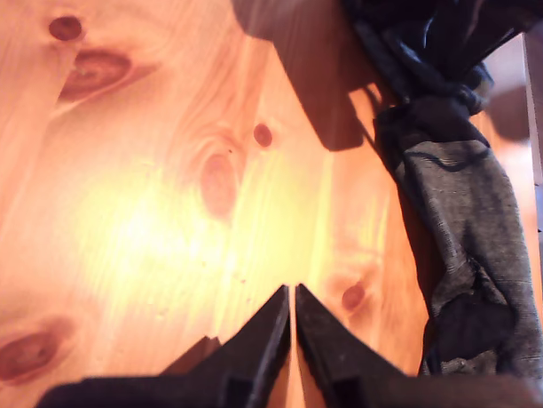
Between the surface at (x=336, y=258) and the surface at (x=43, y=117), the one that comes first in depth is the surface at (x=43, y=117).
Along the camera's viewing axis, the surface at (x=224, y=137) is 0.217 m out.
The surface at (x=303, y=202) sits 0.224 m from the camera.
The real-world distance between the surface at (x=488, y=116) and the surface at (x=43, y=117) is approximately 0.300 m.
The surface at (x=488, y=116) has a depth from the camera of 0.311 m.
